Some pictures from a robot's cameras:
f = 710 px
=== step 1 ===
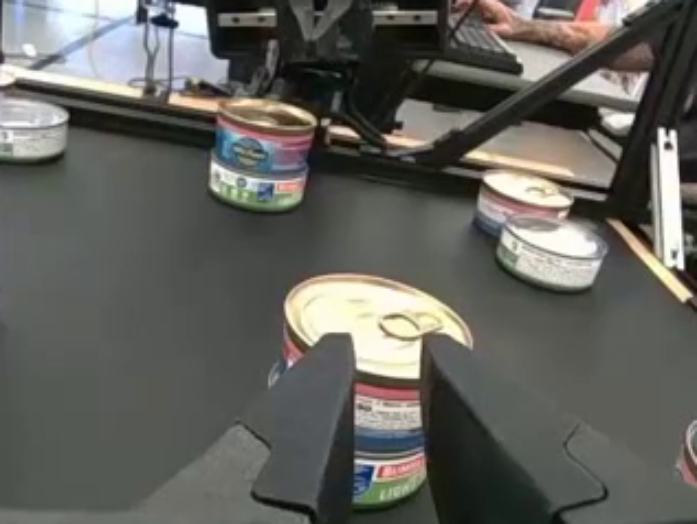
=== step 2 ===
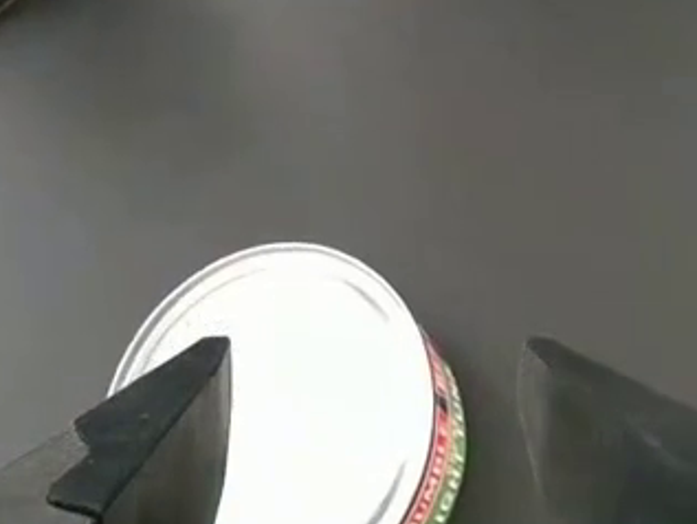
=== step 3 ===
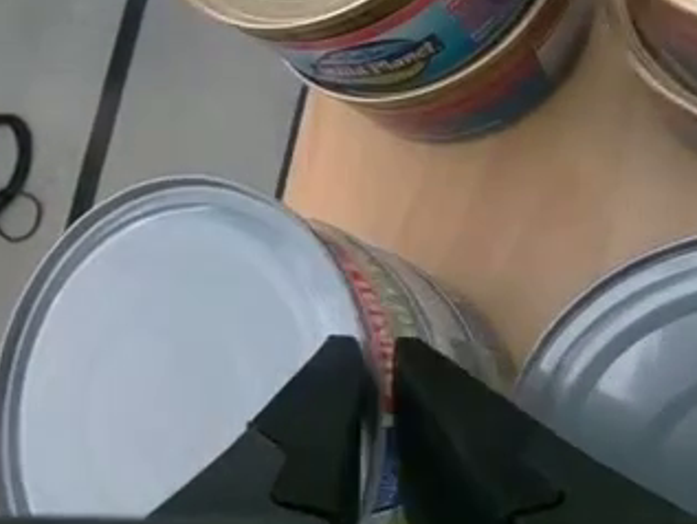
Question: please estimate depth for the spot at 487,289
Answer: around 19.9 cm

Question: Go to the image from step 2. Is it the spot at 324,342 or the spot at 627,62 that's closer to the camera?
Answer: the spot at 324,342

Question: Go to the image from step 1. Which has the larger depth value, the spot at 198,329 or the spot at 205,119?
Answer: the spot at 205,119

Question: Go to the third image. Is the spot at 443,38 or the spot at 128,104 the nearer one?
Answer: the spot at 443,38

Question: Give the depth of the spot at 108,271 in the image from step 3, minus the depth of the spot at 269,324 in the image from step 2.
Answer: -2.9 cm

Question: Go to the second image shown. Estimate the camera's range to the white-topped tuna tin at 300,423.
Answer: around 15.4 cm

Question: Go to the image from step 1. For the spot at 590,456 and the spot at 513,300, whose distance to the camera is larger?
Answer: the spot at 513,300

